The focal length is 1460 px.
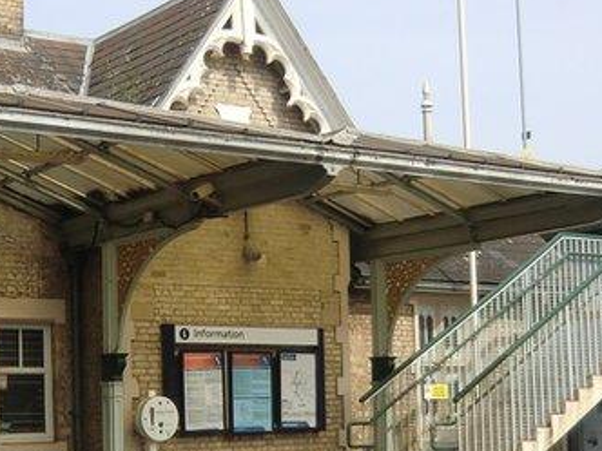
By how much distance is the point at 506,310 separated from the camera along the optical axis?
16898 mm

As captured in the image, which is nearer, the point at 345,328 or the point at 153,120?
the point at 153,120

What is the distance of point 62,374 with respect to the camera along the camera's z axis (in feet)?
51.9

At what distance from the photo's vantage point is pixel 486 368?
16.3 metres

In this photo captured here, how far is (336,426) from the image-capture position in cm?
1762

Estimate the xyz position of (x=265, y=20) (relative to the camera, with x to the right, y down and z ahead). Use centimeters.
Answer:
(-45, -257, 1858)

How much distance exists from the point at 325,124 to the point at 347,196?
7.52 feet

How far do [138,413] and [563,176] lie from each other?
16.5 ft

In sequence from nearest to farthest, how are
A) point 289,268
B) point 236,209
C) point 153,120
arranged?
point 153,120
point 236,209
point 289,268

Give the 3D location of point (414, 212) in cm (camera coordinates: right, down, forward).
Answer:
(129, -14, 1733)

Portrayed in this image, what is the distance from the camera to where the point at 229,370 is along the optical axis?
656 inches

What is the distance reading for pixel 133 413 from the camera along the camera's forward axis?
15735 millimetres

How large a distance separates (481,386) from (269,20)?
5.48 metres

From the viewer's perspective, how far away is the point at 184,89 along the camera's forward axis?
56.7 ft

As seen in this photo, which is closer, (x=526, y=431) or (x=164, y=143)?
(x=164, y=143)

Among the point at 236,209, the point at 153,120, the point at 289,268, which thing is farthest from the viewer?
the point at 289,268

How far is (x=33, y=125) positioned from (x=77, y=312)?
201 inches

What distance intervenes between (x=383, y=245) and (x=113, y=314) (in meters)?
3.83

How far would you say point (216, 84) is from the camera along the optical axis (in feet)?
59.3

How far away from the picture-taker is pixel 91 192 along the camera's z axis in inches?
605

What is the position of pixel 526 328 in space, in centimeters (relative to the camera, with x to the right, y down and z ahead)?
(244, 114, 1656)

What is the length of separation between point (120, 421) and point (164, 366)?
892 millimetres

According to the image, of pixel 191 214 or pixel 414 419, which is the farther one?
pixel 414 419
